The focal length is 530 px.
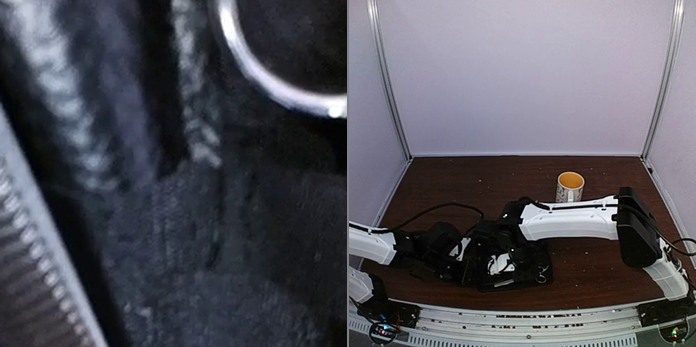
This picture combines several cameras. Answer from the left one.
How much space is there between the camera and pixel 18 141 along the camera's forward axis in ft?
0.149

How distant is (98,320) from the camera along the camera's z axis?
0.197 feet

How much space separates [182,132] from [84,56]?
0.040 feet

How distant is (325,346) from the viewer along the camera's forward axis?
0.216 feet

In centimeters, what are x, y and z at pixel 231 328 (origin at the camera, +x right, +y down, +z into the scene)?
(0.7, 1.9, 6.4)

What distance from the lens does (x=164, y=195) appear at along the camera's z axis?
55mm

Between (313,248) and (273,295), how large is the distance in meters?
0.011

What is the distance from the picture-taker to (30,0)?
0.041m

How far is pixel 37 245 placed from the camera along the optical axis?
0.161 ft

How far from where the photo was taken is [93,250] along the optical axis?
0.056 meters

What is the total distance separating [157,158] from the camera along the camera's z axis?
4.9 cm

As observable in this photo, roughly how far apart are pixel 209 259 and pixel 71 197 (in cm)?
1.8

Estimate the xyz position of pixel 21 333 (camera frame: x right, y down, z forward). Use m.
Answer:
(-0.016, 0.017, 0.052)

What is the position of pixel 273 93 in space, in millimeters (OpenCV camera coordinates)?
(9, -7, 47)

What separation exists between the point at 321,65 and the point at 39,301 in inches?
1.44

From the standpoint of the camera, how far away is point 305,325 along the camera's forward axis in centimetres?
6.4
